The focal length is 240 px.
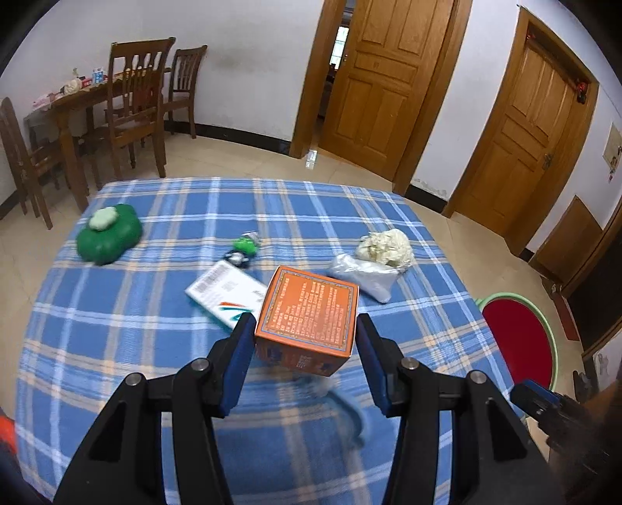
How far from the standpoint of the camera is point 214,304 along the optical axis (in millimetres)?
181

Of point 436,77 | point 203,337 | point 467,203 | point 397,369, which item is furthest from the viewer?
point 467,203

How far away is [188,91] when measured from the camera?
5.033ft

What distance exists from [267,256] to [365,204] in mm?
205

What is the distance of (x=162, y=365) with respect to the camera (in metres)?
0.151

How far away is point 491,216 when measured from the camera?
174.0 cm

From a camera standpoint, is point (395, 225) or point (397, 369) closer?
point (397, 369)

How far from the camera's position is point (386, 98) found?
1531 mm

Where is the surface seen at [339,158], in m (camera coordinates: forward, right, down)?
(2.031, 0.279, -0.893)

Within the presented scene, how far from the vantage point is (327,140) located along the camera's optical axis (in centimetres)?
200.9

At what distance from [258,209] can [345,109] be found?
1.934 m

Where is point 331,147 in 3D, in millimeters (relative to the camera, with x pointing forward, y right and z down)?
(2025, 210, -1001)

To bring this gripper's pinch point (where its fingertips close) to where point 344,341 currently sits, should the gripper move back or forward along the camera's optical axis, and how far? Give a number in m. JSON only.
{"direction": "back", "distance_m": 0.021}

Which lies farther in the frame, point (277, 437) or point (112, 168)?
point (112, 168)

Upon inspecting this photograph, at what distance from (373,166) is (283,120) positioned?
850 mm

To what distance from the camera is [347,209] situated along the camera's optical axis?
35.9 cm

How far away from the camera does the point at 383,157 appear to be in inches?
72.01

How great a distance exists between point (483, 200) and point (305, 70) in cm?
182.8

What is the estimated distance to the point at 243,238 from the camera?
0.245m

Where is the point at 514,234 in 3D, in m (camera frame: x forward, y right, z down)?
(1.657, 1.975, -0.215)

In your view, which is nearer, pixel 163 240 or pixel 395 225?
pixel 163 240

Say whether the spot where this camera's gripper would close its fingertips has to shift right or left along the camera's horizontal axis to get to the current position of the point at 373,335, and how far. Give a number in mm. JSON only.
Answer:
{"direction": "right", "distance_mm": 28}

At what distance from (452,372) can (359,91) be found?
208.3 centimetres

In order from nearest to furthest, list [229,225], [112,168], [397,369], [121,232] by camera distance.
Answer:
[397,369]
[121,232]
[229,225]
[112,168]

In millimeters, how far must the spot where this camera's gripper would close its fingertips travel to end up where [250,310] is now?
72

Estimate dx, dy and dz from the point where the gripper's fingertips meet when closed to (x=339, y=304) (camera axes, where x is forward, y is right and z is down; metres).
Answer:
(-0.009, 0.016, -0.010)

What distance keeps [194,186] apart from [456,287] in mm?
412
